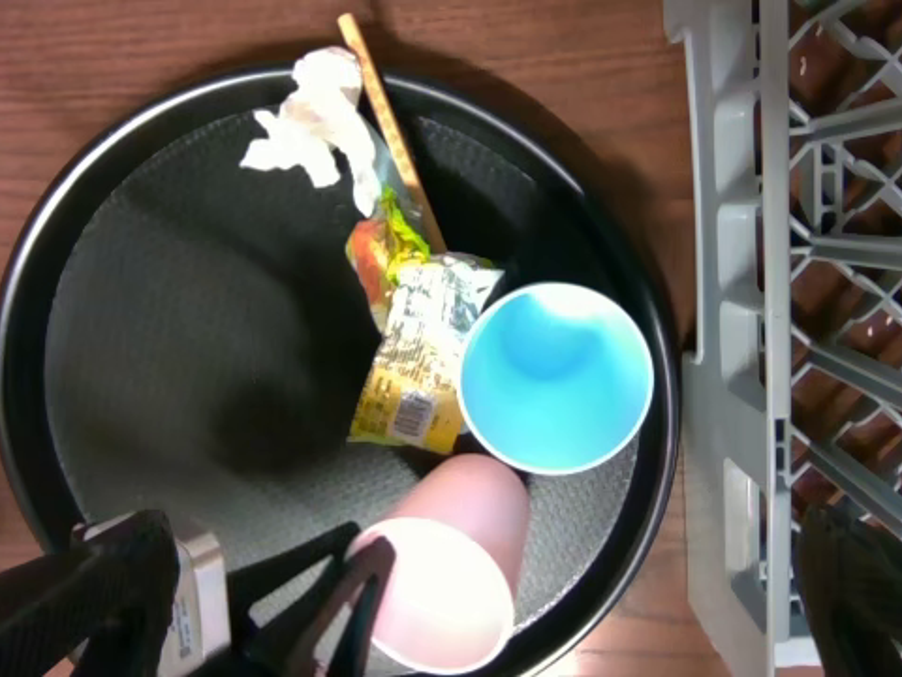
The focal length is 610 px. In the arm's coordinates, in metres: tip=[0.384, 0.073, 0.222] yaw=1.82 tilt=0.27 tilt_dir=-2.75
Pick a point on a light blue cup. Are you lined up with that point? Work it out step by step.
Light blue cup: pixel (555, 384)
Going straight down, the gripper lands at: (502, 338)
Offset right in the image ≈ 0.026 m
Offset up in the image ≈ -0.024 m
Image right, in the arm's axes = (cos(yaw), sin(yaw)) = (cos(1.82), sin(1.82)) = (-0.247, 0.969)
Image up, in the arm's axes = (-sin(yaw), cos(yaw)) = (-0.969, -0.247)
Move = offset right * image right + offset up * image up = 0.026 * (-0.247, 0.969) + (-0.024) * (-0.969, -0.247) = (0.017, 0.031) m
New position = tip + move = (0.384, 0.073) + (0.017, 0.031) = (0.401, 0.104) m
Length of the move = sqrt(0.017^2 + 0.031^2) = 0.035 m
Lined up (within 0.02 m)? 0.035 >= 0.02, so no
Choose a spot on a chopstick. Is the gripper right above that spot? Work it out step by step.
Chopstick: pixel (354, 44)
Going straight down, the gripper lands at: (502, 338)
Offset right in the image ≈ -0.067 m
Offset up in the image ≈ 0.133 m
Image right, in the arm's axes = (cos(yaw), sin(yaw)) = (cos(1.82), sin(1.82)) = (-0.247, 0.969)
Image up, in the arm's axes = (-sin(yaw), cos(yaw)) = (-0.969, -0.247)
Move = offset right * image right + offset up * image up = -0.067 * (-0.247, 0.969) + 0.133 * (-0.969, -0.247) = (-0.112, -0.098) m
New position = tip + move = (0.384, 0.073) + (-0.112, -0.098) = (0.272, -0.025) m
Length of the move = sqrt((-0.112)^2 + (-0.098)^2) = 0.149 m
Lined up (within 0.02 m)? 0.149 >= 0.02, so no
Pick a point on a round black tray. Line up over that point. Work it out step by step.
Round black tray: pixel (476, 157)
Going straight down, the gripper lands at: (502, 338)
Offset right in the image ≈ -0.015 m
Offset up in the image ≈ 0.087 m
Image right, in the arm's axes = (cos(yaw), sin(yaw)) = (cos(1.82), sin(1.82)) = (-0.247, 0.969)
Image up, in the arm's axes = (-sin(yaw), cos(yaw)) = (-0.969, -0.247)
Move = offset right * image right + offset up * image up = -0.015 * (-0.247, 0.969) + 0.087 * (-0.969, -0.247) = (-0.081, -0.036) m
New position = tip + move = (0.384, 0.073) + (-0.081, -0.036) = (0.303, 0.037) m
Length of the move = sqrt((-0.081)^2 + (-0.036)^2) = 0.089 m
Lined up already (within 0.02 m)? 0.089 >= 0.02, so no
